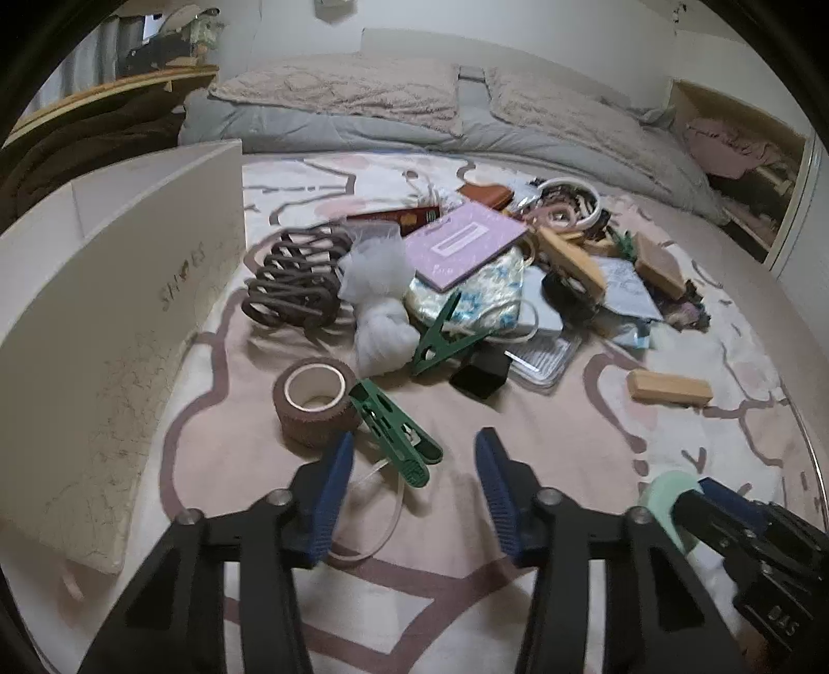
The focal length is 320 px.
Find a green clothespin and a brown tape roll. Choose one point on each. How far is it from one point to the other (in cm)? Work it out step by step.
Green clothespin: at (407, 445), depth: about 12.4 cm
Brown tape roll: at (315, 410), depth: about 13.6 cm
Difference across the image: about 4.3 cm
Depth difference = 13.6 - 12.4 = 1.2 cm
Distance = sqrt(difference across the image^2 + depth difference^2) = sqrt(4.3^2 + 1.2^2) = 4.5 cm
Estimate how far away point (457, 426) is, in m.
0.159
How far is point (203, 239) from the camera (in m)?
0.183
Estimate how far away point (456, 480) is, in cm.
13.8
